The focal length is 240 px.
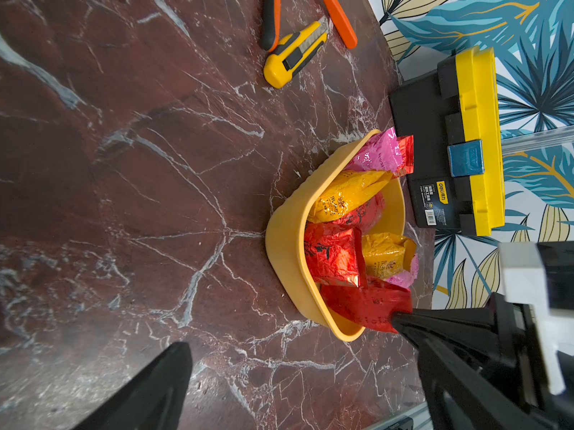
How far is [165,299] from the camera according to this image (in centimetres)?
19.0

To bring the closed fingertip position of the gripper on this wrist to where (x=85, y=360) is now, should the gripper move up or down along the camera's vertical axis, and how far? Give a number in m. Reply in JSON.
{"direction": "down", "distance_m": 0.034}

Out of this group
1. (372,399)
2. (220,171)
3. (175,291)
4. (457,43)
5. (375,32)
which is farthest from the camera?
(457,43)

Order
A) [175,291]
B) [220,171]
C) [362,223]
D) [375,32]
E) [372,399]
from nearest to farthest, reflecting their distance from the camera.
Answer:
[175,291], [220,171], [362,223], [372,399], [375,32]

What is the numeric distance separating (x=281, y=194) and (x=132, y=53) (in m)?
0.167

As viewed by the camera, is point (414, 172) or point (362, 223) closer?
point (362, 223)

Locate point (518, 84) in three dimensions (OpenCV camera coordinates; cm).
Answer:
(58.8, -31.1, 56.7)

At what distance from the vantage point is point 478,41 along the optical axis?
508 mm

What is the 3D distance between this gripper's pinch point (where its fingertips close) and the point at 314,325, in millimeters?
231

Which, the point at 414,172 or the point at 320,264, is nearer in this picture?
the point at 320,264

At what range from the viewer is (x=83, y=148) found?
0.531 feet

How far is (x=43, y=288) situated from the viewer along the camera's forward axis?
14.7 cm

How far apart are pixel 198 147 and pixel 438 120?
18.68 inches

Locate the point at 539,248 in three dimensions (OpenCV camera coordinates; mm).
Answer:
(162, 20, 143)

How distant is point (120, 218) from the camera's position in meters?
0.174

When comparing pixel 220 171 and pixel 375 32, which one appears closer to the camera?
pixel 220 171

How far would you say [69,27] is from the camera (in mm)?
160

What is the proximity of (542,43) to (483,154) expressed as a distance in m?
0.293

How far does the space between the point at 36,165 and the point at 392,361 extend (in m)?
0.573

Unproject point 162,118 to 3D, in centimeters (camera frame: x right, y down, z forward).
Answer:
(-9.6, -7.0, 19.5)

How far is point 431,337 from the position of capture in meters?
0.206

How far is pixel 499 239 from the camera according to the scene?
2.209 feet

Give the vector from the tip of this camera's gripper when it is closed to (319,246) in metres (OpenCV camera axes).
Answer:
(0.022, -0.024, 0.113)

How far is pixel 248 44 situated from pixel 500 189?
0.529 meters

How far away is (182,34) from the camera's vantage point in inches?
8.19

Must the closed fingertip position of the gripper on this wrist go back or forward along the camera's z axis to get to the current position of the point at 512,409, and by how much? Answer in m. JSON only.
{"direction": "back", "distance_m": 0.039}

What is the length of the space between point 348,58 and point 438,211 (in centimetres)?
38.7
